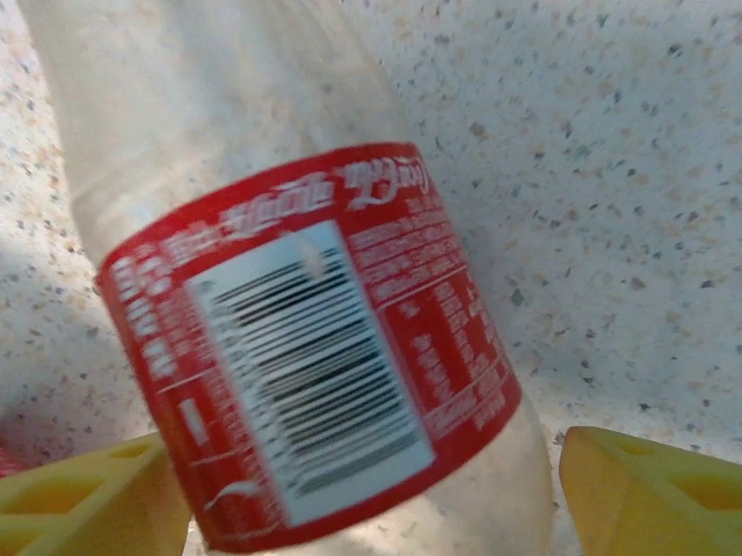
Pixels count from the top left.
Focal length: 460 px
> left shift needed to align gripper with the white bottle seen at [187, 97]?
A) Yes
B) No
A
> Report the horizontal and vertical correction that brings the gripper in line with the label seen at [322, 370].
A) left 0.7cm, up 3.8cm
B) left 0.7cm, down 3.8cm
A
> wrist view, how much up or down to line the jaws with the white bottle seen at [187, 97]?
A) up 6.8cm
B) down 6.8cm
A
